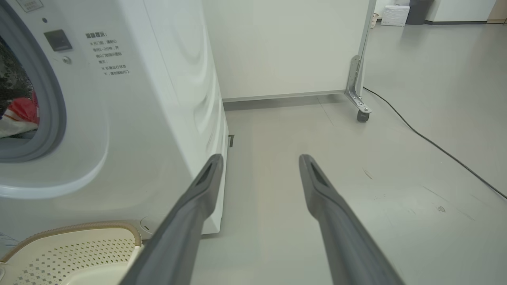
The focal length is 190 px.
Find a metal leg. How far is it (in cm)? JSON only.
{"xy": [351, 92], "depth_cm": 88.6}
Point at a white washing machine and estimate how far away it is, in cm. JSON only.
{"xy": [115, 56], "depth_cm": 20.7}
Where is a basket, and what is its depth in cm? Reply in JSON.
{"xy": [83, 253], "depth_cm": 42.3}
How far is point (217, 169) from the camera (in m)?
0.10
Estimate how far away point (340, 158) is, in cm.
67.6
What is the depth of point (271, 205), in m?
0.56
